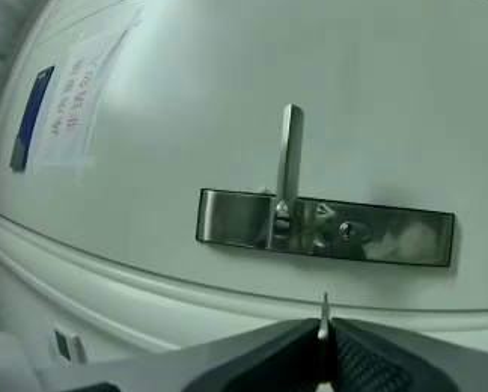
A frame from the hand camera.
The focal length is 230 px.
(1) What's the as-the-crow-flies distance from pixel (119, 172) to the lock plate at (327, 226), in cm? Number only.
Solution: 33.8
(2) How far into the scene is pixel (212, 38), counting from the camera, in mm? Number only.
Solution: 354
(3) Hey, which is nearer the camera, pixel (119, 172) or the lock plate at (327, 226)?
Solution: lock plate at (327, 226)
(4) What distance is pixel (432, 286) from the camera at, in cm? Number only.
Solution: 19.7
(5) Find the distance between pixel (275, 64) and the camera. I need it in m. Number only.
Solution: 0.307
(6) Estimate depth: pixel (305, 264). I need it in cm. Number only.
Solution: 26.0
